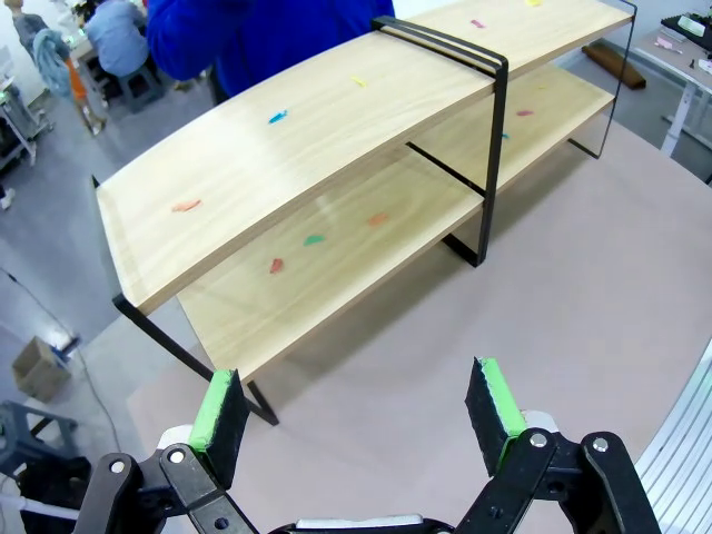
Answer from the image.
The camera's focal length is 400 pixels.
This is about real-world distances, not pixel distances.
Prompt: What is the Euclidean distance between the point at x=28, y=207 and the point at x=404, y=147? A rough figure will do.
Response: 328cm

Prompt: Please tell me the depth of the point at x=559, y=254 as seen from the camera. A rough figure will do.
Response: 63cm

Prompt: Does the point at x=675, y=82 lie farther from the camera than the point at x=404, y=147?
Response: Yes

